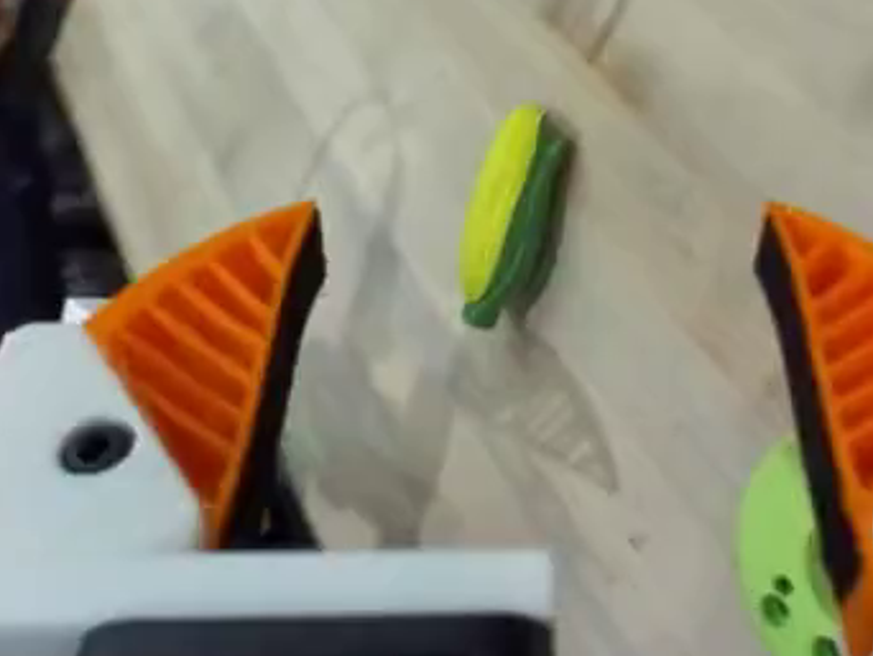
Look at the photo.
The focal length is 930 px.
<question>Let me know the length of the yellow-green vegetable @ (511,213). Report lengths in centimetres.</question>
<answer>9.3 centimetres</answer>
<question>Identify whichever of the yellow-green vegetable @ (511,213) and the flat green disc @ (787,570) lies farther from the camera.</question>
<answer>the yellow-green vegetable</answer>
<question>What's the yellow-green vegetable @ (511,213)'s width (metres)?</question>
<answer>0.039 metres</answer>
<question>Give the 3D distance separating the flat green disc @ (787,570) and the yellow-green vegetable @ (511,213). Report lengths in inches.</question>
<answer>6.4 inches</answer>
